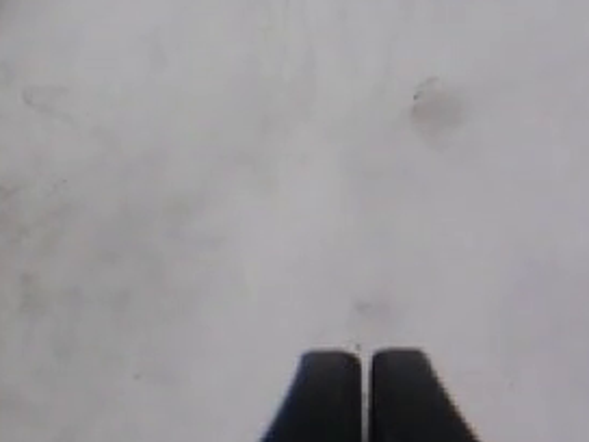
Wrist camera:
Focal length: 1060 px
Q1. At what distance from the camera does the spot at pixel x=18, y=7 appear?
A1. Approx. 0.403 m.

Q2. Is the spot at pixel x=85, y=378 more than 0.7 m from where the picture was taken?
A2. No.

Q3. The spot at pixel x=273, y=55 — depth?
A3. Approx. 0.340 m.

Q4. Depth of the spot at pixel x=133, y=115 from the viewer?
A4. Approx. 0.350 m.

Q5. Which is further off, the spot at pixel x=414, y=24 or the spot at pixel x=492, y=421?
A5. The spot at pixel x=414, y=24.

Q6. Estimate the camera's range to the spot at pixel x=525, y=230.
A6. Approx. 0.273 m.

